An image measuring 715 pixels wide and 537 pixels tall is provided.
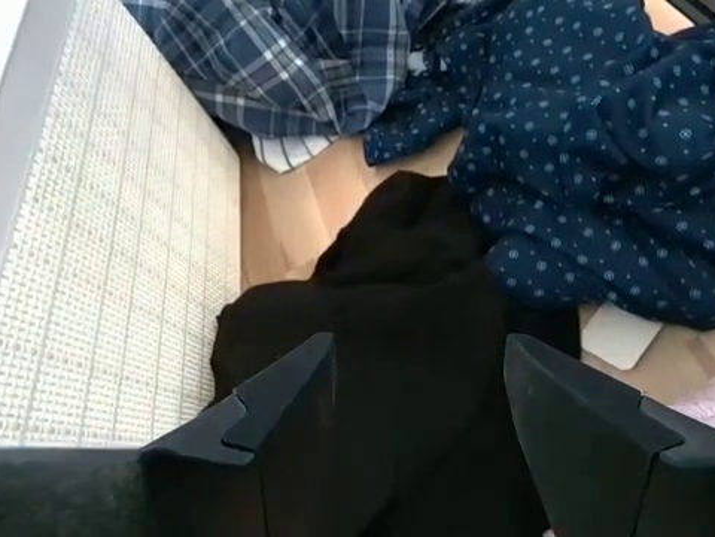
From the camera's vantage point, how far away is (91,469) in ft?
0.12

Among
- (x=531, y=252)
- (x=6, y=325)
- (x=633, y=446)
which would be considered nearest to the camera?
(x=633, y=446)

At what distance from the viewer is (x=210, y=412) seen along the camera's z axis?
69mm

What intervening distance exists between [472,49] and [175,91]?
23.0 cm

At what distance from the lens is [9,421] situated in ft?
0.61

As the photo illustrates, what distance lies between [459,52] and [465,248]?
175 mm

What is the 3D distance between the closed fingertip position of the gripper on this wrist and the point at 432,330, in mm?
127

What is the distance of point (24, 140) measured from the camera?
8.94 inches

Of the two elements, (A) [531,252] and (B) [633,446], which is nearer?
(B) [633,446]

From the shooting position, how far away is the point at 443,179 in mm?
347

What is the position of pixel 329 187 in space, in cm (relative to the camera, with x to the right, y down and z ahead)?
(-2.3, -6.9, 41.5)

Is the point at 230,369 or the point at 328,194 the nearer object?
the point at 230,369

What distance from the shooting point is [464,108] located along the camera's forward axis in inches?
14.31

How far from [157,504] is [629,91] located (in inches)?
9.91

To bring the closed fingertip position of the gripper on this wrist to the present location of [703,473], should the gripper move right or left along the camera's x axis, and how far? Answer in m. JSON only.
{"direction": "right", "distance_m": 0.021}

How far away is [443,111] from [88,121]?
0.793ft

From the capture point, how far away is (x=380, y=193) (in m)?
0.34

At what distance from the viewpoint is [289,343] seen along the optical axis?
0.834 ft

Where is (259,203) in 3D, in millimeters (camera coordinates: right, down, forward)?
(-87, -58, 439)

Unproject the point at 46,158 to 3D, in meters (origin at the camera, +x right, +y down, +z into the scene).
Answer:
(-0.148, -0.052, 0.237)

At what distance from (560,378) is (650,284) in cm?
20.2

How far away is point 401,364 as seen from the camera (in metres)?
0.23

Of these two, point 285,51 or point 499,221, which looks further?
point 285,51

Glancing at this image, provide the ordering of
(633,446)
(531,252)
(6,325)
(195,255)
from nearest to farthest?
1. (633,446)
2. (6,325)
3. (531,252)
4. (195,255)

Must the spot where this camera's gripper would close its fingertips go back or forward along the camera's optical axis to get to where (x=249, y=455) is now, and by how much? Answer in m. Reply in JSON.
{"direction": "back", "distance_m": 0.052}

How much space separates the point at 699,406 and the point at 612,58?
18.4cm

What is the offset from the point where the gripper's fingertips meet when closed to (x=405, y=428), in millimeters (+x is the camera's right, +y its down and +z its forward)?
(7, 53, 110)
